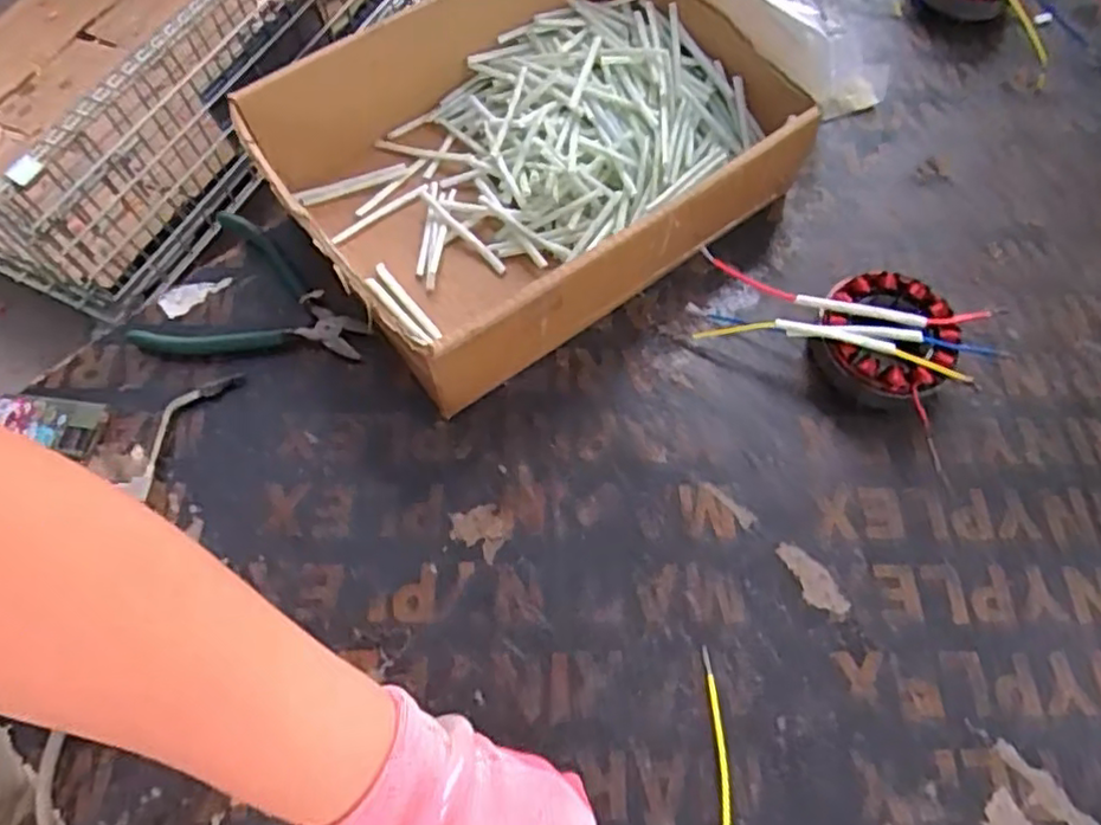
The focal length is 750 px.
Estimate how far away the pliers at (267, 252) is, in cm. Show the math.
Edge pixels: (125, 332), (371, 332)
Physical size parallel to the image plane ≈ 17.0 cm
Apparent size = 371 - 125 = 246 px
Depth = focal length · physical size / apparent size = 750 · 17.0 / 246 = 51.8 cm
